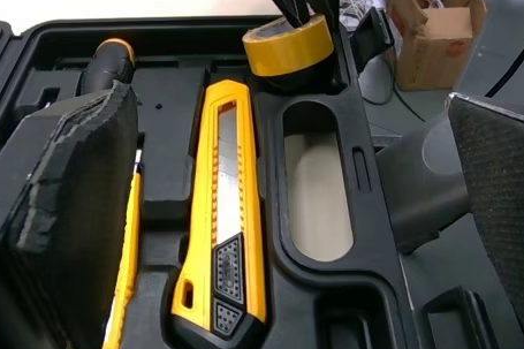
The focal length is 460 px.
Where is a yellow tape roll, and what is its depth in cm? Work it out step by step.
Pixel: (279, 48)
Opposite edges: (248, 56), (329, 33)
Size in the image = √((329 - 248)² + (56 - 33)²) = 84 px
Real size ≈ 4.5 cm
Distance = focal length × real size / size in the image = 460 × 4.5 / 84 = 24.6 cm
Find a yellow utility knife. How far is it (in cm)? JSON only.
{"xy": [220, 310], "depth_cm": 16.8}
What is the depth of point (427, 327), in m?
0.150
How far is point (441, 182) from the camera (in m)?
0.401
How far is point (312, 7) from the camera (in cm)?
25.2
